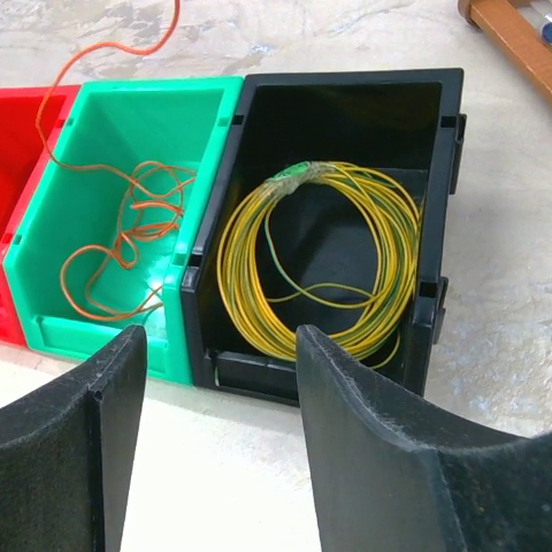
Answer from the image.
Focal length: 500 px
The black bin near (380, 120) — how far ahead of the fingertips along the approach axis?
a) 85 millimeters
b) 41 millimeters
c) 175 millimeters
c)
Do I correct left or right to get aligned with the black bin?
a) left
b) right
b)
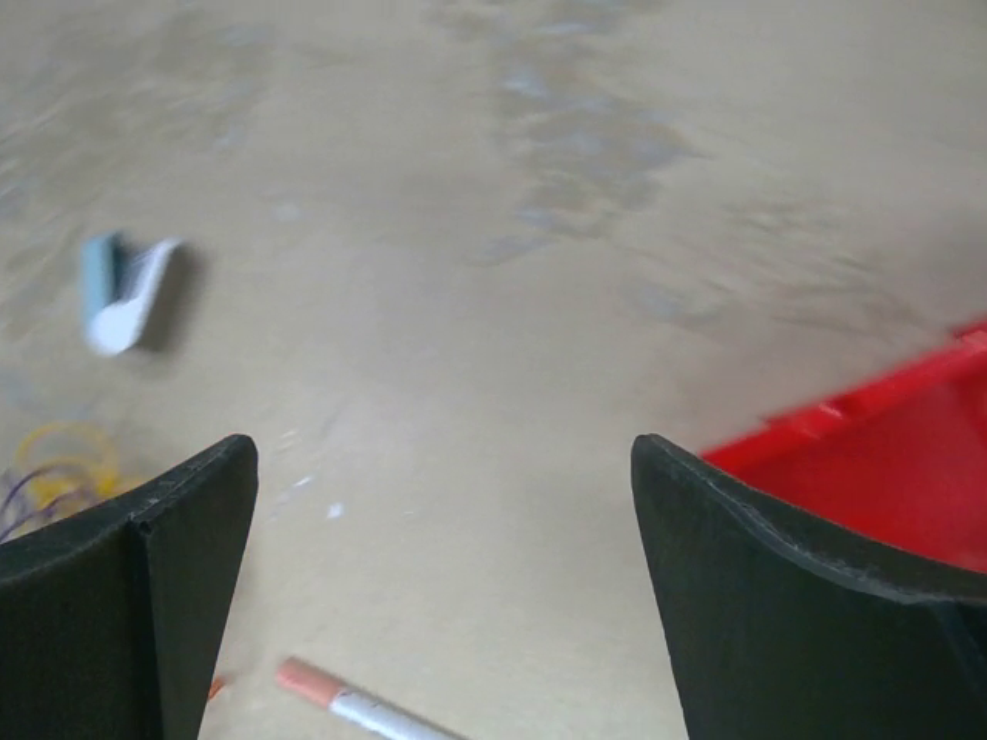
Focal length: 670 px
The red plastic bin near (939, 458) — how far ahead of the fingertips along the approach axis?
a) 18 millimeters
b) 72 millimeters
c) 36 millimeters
b)
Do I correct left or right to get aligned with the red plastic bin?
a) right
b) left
a)
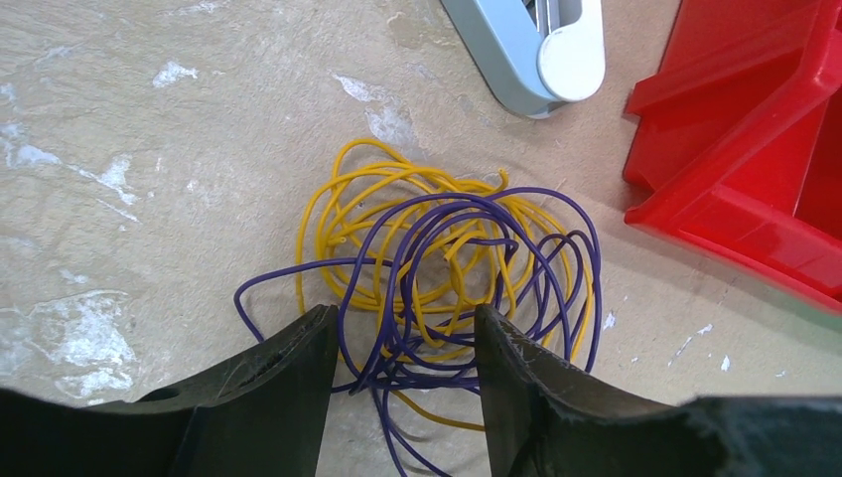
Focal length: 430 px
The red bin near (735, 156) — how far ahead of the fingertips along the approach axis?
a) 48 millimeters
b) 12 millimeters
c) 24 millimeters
c)
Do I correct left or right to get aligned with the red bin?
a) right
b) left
a)
